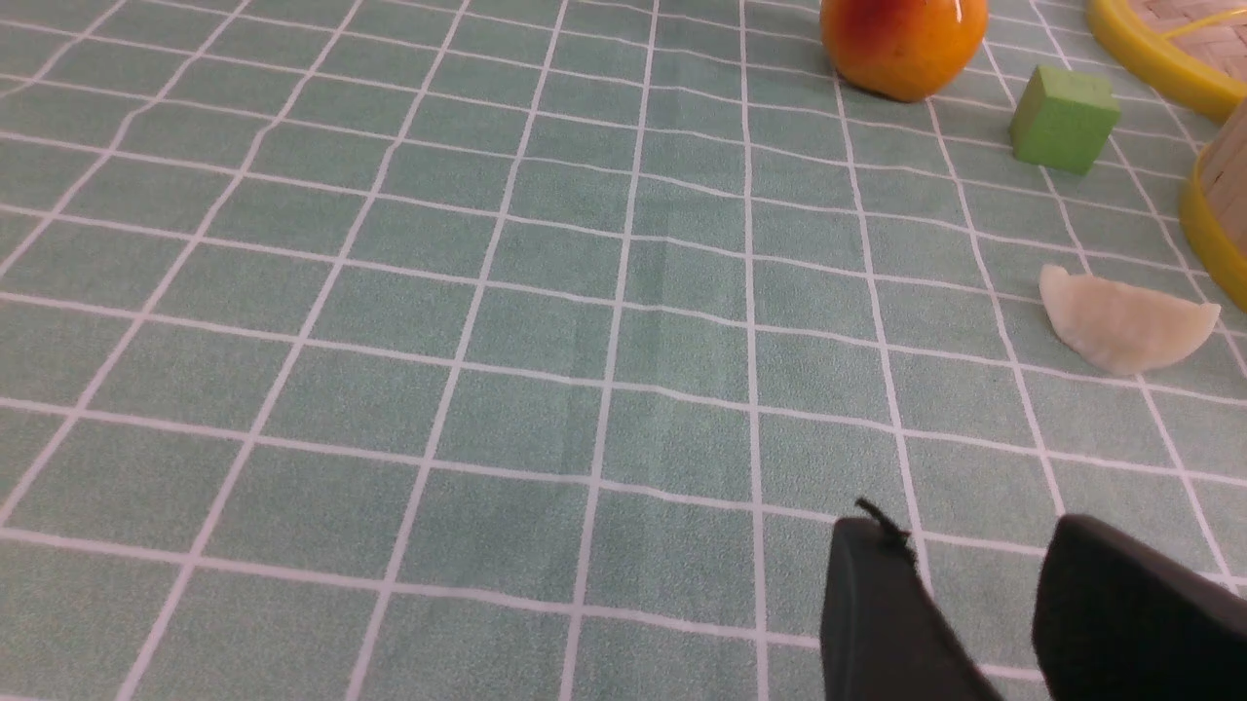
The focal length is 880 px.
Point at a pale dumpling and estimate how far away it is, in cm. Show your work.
Position in the image: (1127, 327)
Opposite edges: (1110, 373), (1131, 286)
Span in pixels = sqrt((1131 - 1110)**2 + (373 - 286)**2) = 89 px
Physical span ~ 3.3 cm
Distance = focal length * physical span / span in pixels = 880 * 3.3 / 89 = 32.6 cm
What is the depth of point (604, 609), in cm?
22.1
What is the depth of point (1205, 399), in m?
0.315
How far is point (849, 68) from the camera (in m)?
0.428
